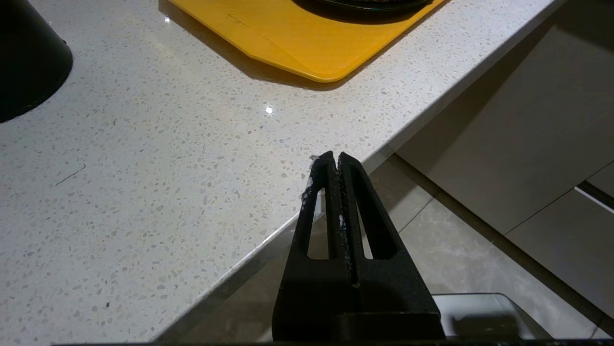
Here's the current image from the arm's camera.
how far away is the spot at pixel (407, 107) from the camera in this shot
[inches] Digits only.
11.1
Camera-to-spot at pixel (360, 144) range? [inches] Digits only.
10.3
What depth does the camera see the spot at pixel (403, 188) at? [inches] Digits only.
46.6
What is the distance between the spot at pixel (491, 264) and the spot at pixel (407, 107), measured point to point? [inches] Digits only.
38.5
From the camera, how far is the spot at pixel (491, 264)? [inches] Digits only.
40.5
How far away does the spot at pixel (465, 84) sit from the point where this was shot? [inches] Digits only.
12.5
